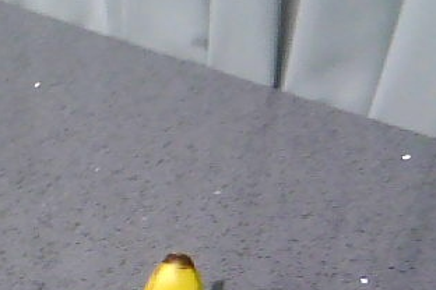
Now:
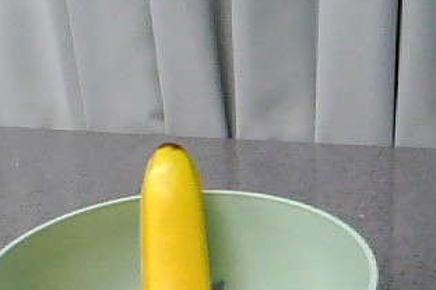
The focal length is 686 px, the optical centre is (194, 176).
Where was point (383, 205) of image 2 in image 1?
[424, 245]
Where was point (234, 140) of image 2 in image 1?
[279, 93]
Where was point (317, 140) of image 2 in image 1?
[372, 114]
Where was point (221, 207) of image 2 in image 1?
out of view
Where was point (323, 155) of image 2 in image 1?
[375, 139]
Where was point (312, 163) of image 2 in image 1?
[359, 153]
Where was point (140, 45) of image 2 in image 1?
out of view
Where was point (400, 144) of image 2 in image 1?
out of view
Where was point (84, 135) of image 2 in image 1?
[118, 46]
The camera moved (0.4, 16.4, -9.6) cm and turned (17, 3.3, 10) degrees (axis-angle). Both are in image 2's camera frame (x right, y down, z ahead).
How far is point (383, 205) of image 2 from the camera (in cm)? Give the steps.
In image 1: (424, 245)
Lens distortion: small
Corrected for the turn = (424, 245) rotated by (-17, -3.3, -10) degrees = (422, 418)
Parallax in y = 418 - 205 = 213 px
Pixels from centre = 418 - 176 = 242 px
Depth = (focal length * move down - pixels from centre * move ahead) / parallax = (686 * 16.4 - 242 * (-9.6)) / 213 = (11250.4 - (-2323.2)) / 213 = 13573.6 / 213 = 63.7 cm
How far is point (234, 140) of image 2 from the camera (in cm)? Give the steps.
In image 1: (279, 93)
Lens distortion: small
Corrected for the turn = (279, 93) rotated by (-17, -3.3, -10) degrees = (242, 287)
Parallax in y = 287 - 140 = 147 px
Pixels from centre = 287 - 176 = 111 px
Depth = (focal length * move down - pixels from centre * move ahead) / parallax = (686 * 16.4 - 111 * (-9.6)) / 147 = (11250.4 - (-1065.6)) / 147 = 12316 / 147 = 83.8 cm
